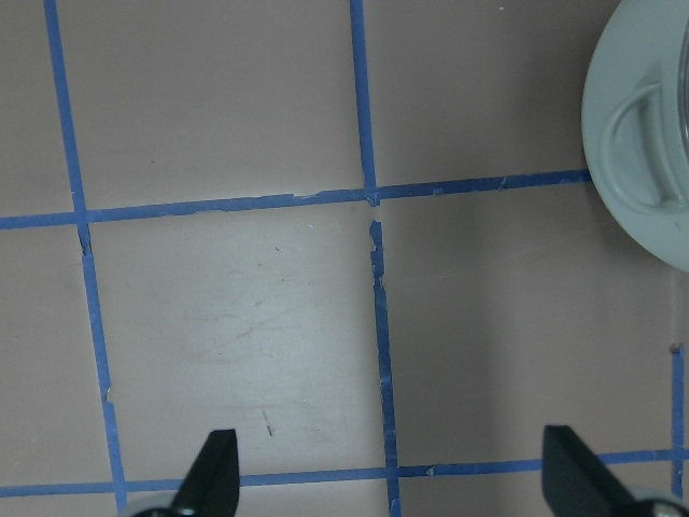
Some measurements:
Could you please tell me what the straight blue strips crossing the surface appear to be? Strips of tape
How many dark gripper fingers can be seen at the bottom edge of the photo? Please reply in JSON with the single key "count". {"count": 2}
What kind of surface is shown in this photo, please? A flat, light grey-beige surface
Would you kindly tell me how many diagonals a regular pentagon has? A regular pentagon has five diagonals.
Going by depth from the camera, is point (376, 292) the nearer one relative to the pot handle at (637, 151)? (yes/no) No.
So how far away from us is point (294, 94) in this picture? 15.4 inches, roughly.
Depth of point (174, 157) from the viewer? The camera is 15.8 inches from point (174, 157).
